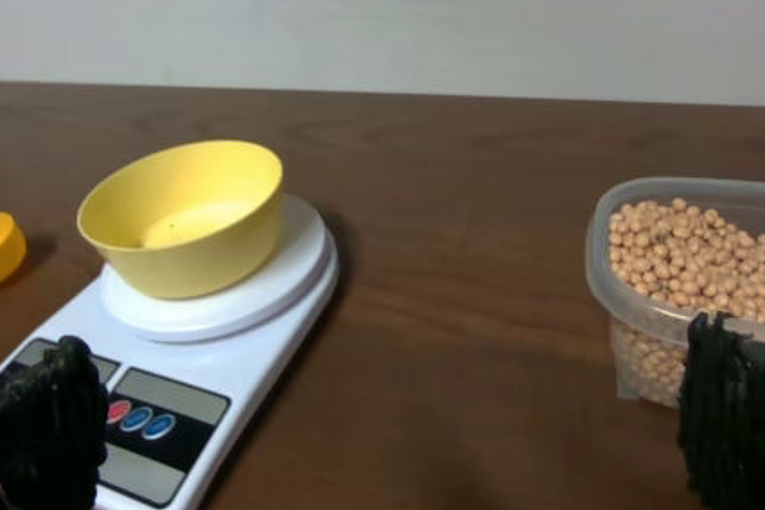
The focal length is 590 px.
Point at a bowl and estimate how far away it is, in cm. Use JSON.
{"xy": [178, 218], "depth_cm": 38.0}
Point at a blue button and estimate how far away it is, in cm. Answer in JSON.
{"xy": [162, 422], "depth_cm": 27.5}
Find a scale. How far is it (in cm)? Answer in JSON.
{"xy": [191, 356], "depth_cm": 30.8}
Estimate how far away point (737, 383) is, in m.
0.082
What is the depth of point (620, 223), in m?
0.284
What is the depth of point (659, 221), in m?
0.290
